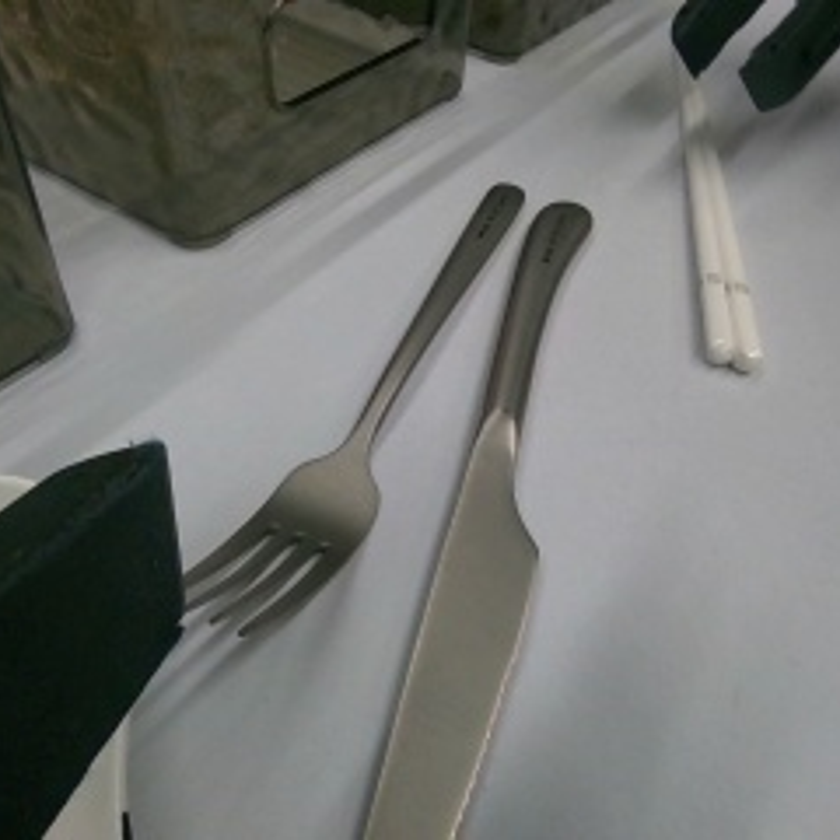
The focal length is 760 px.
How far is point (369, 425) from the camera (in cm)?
18.8
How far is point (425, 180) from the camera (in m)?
0.267
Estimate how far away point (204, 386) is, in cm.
19.2
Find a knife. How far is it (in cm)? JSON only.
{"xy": [467, 642], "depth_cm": 15.4}
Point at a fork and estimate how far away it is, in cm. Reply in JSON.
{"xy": [285, 551], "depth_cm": 16.2}
